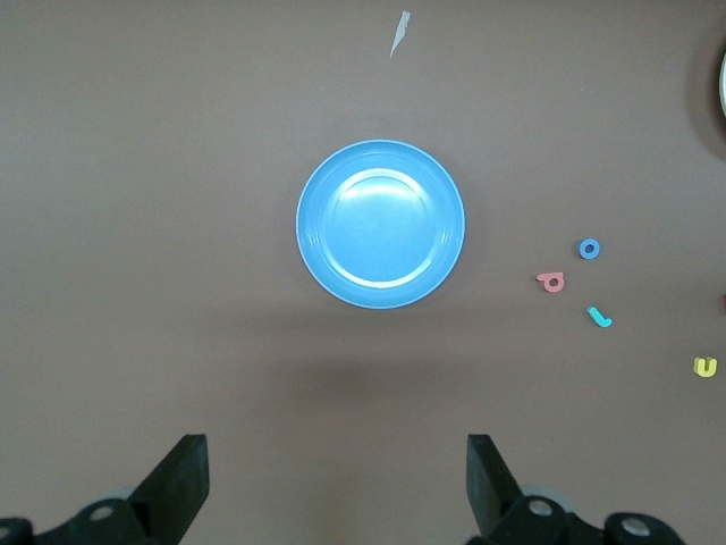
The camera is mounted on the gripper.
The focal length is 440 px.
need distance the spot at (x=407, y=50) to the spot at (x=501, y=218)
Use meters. 0.227 m.
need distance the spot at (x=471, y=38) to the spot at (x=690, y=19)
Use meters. 0.251 m.
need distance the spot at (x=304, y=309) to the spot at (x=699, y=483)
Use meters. 0.571 m.
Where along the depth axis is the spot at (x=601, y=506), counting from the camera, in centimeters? 58.5 cm.
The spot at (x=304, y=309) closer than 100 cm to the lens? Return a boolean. True
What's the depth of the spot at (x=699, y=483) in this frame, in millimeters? 580 mm.
